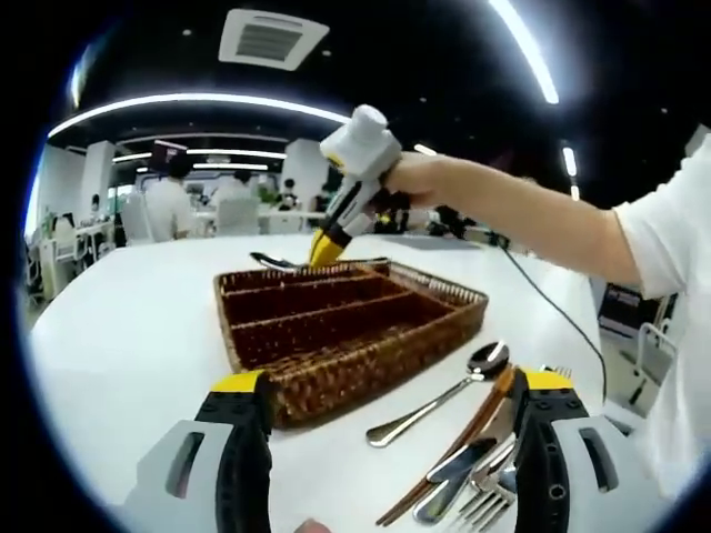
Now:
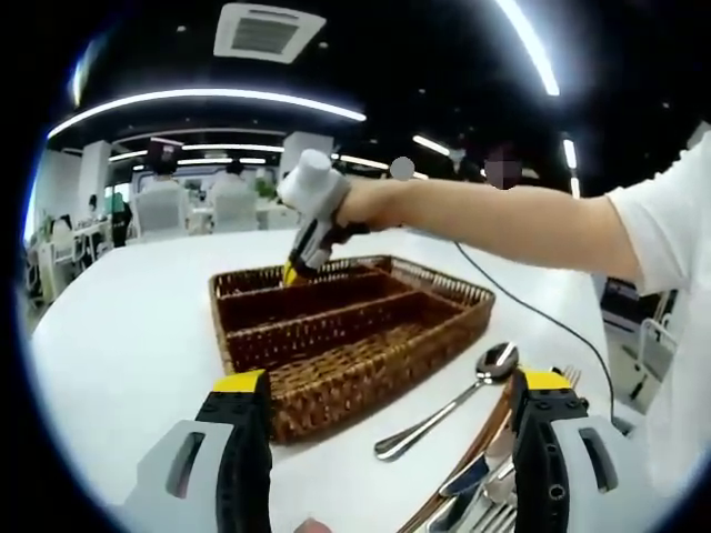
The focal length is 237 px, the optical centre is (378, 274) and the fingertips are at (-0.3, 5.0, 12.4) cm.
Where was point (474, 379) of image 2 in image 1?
[465, 374]
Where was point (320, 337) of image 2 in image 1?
[318, 333]
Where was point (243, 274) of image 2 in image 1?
[247, 274]
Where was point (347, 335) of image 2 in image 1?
[344, 332]
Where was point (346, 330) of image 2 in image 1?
[343, 327]
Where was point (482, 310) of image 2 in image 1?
[475, 311]
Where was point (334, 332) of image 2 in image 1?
[332, 329]
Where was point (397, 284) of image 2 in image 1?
[392, 286]
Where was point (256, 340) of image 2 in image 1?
[258, 333]
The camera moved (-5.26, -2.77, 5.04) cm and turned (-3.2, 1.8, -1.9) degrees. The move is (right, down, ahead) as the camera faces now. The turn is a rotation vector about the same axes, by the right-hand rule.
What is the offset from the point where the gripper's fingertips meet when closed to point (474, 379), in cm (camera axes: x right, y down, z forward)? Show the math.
Same point in image 1: (465, 374)
Lens distortion: too large to triangulate
Depth ≈ 21.2 cm
Right of the camera ≈ 9.9 cm
Down from the camera ≈ 10.9 cm
From the fingertips = (right, down, depth) - fingertips = (9.9, 10.9, 21.2) - (-0.3, 5.0, 12.4) = (10.2, 5.9, 8.8) cm
Between the fingers? no
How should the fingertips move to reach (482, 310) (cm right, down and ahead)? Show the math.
Same point in image 1: (475, 311)
Lens distortion: too large to triangulate
Depth ≈ 28.3 cm
Right of the camera ≈ 13.5 cm
Down from the camera ≈ 4.7 cm
From the fingertips = (right, down, depth) - fingertips = (13.5, 4.7, 28.3) - (-0.3, 5.0, 12.4) = (13.8, -0.3, 15.9) cm
Between the fingers? no
